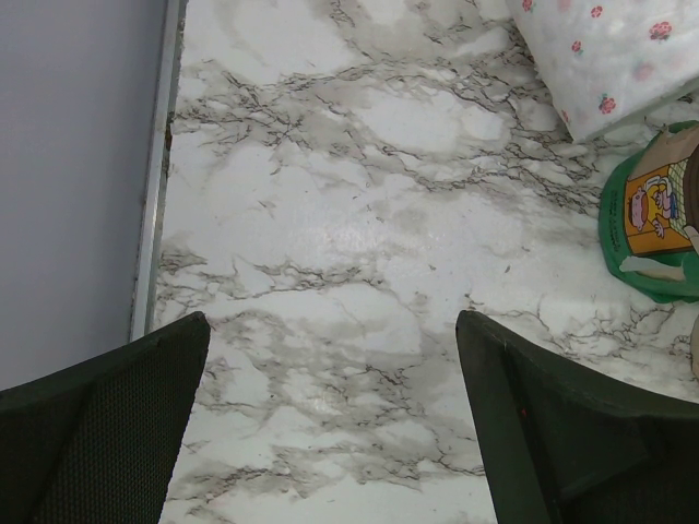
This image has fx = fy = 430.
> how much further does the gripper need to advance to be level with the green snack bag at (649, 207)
Around 101 mm.
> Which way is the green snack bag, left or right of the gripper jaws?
Right.
